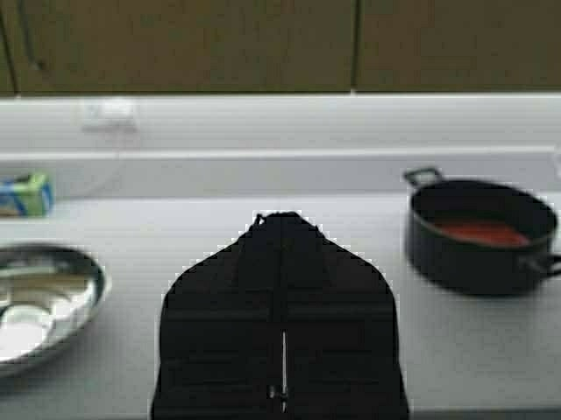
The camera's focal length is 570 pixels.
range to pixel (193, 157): 101.5 cm
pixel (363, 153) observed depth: 101.0 cm
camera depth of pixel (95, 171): 103.3 cm
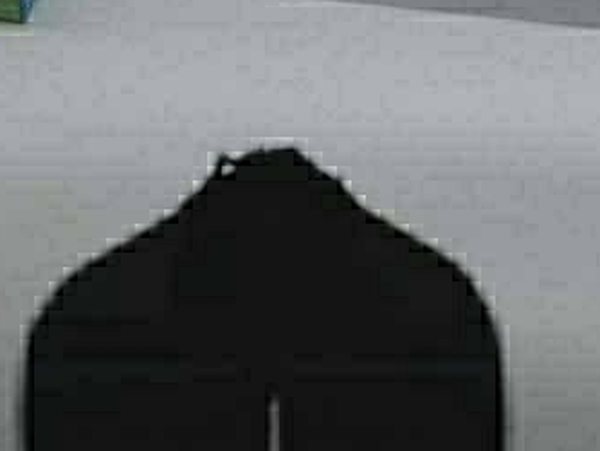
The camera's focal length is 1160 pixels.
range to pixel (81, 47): 83.0 cm
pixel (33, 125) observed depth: 78.2 cm
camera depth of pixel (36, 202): 74.0 cm
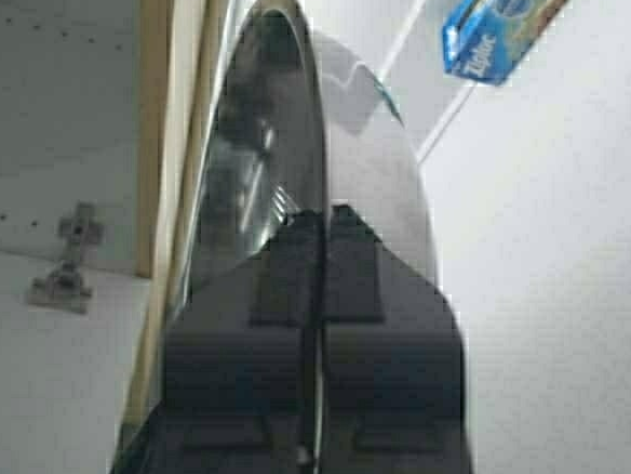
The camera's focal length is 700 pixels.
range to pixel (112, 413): 57.4 cm
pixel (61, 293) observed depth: 58.8 cm
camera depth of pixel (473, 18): 62.9 cm
